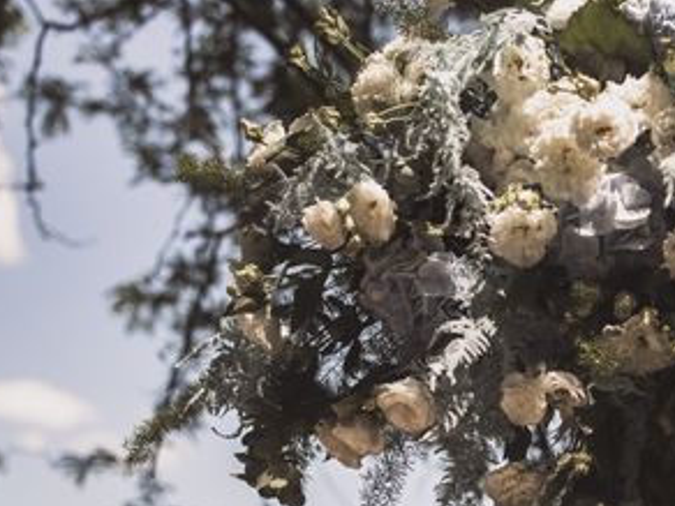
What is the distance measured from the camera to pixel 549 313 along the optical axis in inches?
60.8

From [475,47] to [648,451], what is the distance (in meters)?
0.46

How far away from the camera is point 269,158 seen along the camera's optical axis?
170 centimetres

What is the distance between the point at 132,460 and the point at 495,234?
0.53 m

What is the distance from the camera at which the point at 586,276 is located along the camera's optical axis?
154 cm

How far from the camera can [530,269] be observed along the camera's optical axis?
155 centimetres

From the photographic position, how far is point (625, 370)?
4.81ft

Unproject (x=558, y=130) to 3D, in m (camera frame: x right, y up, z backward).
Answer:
(0.22, 0.12, -1.47)

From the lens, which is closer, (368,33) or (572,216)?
(572,216)

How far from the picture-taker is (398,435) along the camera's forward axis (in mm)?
1673

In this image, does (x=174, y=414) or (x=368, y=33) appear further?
(x=368, y=33)

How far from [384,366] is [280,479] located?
17 centimetres

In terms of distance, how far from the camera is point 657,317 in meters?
1.47

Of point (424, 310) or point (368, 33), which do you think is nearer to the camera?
point (424, 310)

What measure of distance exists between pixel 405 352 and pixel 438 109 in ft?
0.85

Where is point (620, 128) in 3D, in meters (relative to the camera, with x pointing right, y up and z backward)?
(0.28, 0.12, -1.47)

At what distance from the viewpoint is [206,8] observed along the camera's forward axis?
19.7 feet

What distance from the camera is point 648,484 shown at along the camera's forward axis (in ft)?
4.90

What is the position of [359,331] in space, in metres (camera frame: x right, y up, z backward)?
(0.02, -0.09, -1.69)

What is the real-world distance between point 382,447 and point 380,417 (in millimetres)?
53

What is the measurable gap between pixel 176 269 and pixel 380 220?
4.09 meters
